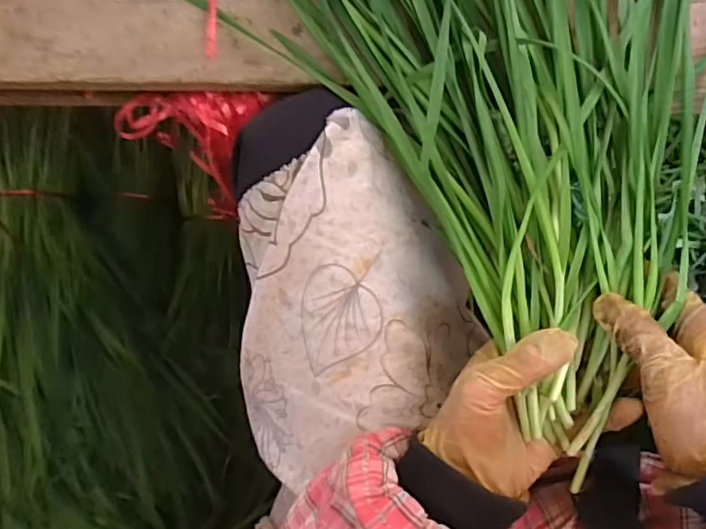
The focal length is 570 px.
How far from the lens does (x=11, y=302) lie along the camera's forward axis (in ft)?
2.044

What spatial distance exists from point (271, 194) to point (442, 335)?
5.48 inches

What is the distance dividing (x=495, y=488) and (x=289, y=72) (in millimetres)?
288

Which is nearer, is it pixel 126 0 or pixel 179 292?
pixel 126 0

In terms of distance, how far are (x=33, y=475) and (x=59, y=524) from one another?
0.051 m

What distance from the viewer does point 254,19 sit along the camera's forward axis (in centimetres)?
41.2

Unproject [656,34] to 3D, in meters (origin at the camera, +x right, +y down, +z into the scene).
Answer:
(0.180, -0.135, 0.318)

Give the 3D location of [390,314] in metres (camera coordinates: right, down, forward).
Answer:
(0.025, 0.032, 0.345)

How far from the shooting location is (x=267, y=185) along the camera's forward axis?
1.158ft

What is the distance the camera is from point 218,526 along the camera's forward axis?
0.628m

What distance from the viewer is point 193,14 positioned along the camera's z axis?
1.410 ft

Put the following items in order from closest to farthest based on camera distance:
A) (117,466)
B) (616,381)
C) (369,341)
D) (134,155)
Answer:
(616,381) → (369,341) → (117,466) → (134,155)

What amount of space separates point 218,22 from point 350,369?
0.247 meters

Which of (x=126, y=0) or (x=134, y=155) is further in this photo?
(x=134, y=155)

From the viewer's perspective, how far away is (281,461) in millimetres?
369

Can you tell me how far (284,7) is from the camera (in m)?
0.411

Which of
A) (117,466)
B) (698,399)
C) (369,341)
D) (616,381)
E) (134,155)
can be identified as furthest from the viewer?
(134,155)

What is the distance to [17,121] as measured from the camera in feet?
2.173

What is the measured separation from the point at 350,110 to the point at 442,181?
0.070 m

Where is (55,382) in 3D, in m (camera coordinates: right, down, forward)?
(-0.278, 0.120, 0.620)

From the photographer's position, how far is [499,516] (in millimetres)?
285

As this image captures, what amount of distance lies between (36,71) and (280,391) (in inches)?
11.04

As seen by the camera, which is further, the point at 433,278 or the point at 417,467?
the point at 433,278
